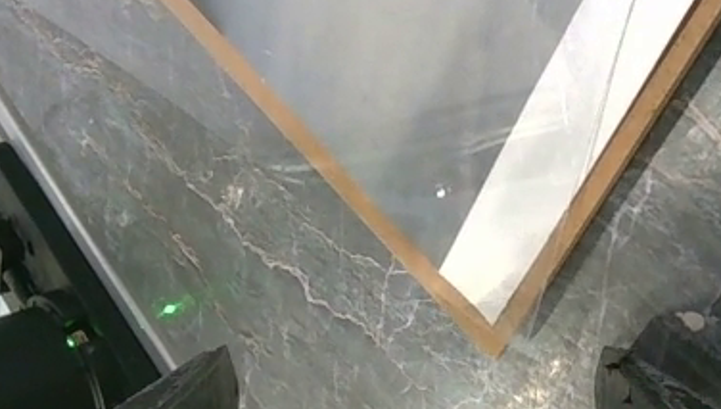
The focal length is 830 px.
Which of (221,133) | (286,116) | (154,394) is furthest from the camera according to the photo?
(221,133)

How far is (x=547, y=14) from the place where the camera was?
0.140m

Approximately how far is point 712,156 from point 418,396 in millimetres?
95

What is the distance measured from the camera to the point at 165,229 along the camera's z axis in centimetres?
26.8

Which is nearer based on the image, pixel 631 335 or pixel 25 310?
pixel 631 335

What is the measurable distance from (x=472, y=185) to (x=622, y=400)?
0.053 m

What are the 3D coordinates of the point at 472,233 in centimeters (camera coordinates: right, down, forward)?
(2.3, 0.6, 16.6)

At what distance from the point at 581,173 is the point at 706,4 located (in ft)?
0.114

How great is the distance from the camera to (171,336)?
285mm

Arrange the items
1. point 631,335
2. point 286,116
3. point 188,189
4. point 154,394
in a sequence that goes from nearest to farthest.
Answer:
point 154,394 → point 631,335 → point 286,116 → point 188,189

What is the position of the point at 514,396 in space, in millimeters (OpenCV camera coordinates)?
(33, 40, 170)

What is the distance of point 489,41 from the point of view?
0.151 m

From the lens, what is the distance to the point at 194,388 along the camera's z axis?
0.121 metres

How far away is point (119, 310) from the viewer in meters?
0.312

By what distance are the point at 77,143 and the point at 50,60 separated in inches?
1.17

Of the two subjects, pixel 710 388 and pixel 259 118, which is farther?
pixel 259 118

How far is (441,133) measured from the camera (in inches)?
6.50

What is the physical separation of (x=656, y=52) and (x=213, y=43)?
0.128 meters

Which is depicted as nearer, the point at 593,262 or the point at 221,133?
the point at 593,262

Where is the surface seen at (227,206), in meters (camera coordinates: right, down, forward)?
(-0.037, 0.001, 0.238)

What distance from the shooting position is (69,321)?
0.307 metres

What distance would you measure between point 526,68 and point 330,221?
0.074m

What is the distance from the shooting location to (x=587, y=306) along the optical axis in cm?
15.1
